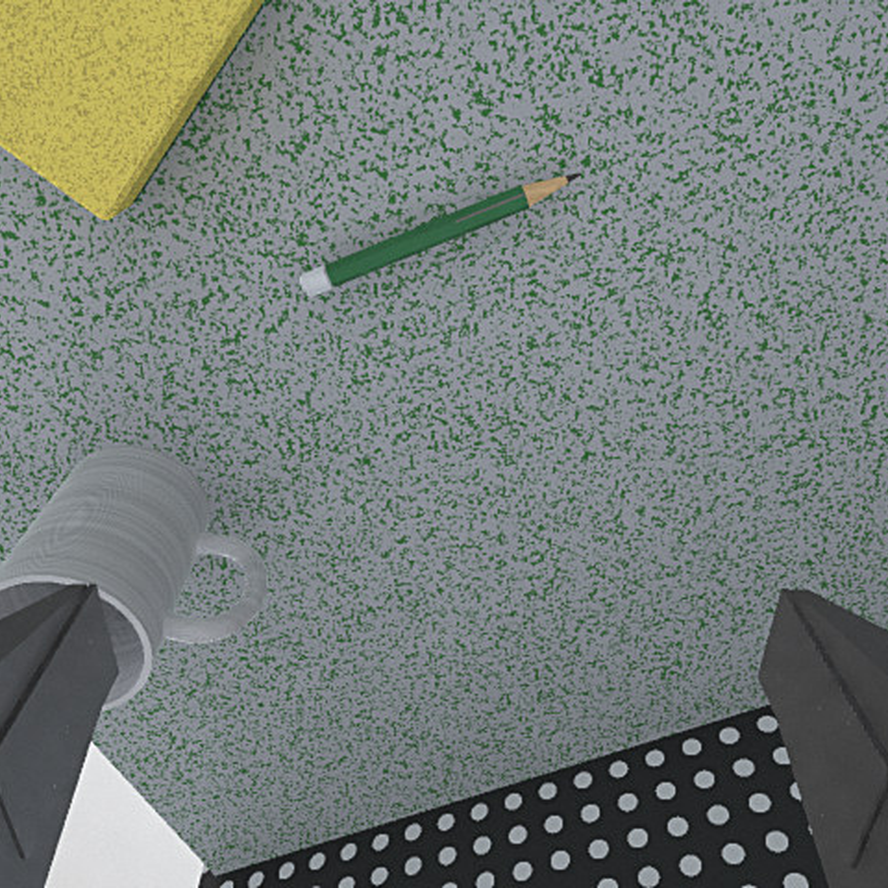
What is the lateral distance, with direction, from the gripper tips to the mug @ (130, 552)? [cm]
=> 12.2 centimeters left
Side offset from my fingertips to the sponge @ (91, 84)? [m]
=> 0.120 meters left
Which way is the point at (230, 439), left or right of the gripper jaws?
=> left
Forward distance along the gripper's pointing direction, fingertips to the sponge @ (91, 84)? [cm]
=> 20.7 centimeters
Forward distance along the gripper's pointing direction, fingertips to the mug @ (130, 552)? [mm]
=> 163 millimeters
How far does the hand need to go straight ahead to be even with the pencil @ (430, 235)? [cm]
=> 23.2 centimeters
